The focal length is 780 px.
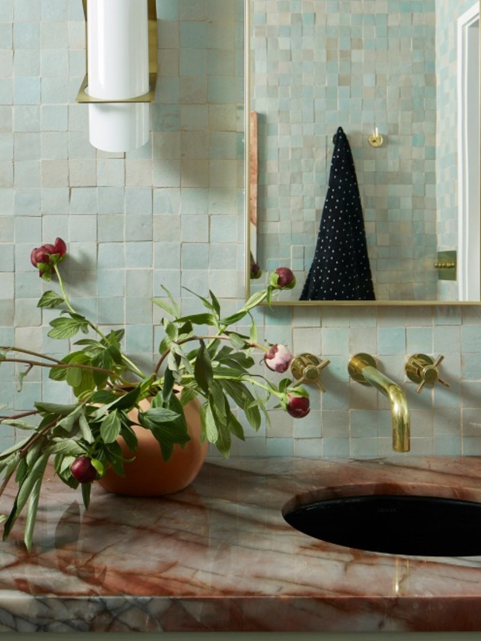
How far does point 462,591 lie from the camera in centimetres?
81

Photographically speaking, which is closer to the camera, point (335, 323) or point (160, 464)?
point (160, 464)

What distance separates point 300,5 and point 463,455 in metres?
0.82

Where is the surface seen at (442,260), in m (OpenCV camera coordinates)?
(0.35, -0.10, 1.36)

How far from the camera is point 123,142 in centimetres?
124

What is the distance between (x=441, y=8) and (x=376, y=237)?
40cm

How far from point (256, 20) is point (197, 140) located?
225 mm

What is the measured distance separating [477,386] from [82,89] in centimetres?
84

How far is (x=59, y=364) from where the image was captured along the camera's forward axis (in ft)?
3.57

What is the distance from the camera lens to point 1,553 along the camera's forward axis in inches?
34.9

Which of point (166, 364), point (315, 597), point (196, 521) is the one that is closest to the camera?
point (315, 597)

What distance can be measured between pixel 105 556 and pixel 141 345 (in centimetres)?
52

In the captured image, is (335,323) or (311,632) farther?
(335,323)

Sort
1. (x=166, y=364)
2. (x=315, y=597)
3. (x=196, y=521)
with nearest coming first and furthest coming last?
1. (x=315, y=597)
2. (x=196, y=521)
3. (x=166, y=364)

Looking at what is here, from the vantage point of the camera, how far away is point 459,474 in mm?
1255

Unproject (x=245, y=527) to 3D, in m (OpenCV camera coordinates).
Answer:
(0.01, 0.26, 0.99)

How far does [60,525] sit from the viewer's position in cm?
99

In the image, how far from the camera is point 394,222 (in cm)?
136

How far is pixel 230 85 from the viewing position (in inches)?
53.0

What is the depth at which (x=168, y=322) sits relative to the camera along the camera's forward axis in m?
1.29

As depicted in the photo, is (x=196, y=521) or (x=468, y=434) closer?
(x=196, y=521)

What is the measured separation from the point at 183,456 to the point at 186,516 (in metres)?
0.10

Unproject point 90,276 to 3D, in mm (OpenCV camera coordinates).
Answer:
(-261, -76, 1344)
